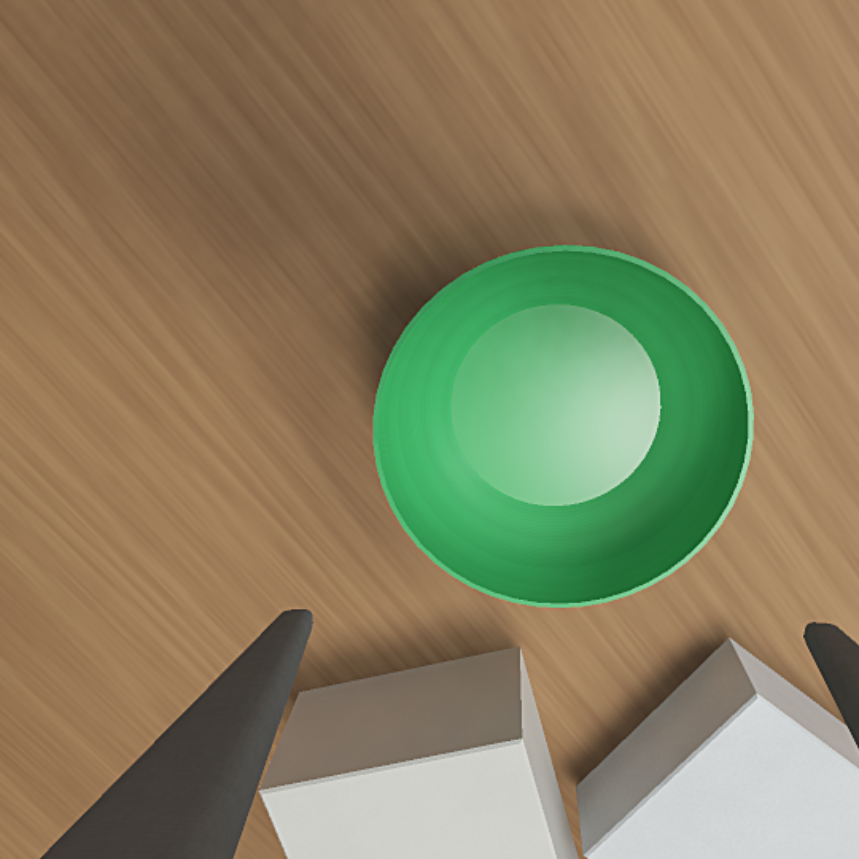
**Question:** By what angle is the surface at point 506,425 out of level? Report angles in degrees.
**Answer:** 0 degrees.

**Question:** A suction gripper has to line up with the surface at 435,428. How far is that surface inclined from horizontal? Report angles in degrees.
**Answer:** 40 degrees.

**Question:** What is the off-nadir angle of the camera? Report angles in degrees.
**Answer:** 18 degrees.

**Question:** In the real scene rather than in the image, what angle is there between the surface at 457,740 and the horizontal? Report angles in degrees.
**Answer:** 90 degrees.

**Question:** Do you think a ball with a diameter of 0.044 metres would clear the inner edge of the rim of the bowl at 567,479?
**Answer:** Yes.

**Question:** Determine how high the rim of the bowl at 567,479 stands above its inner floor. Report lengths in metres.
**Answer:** 0.027 metres.

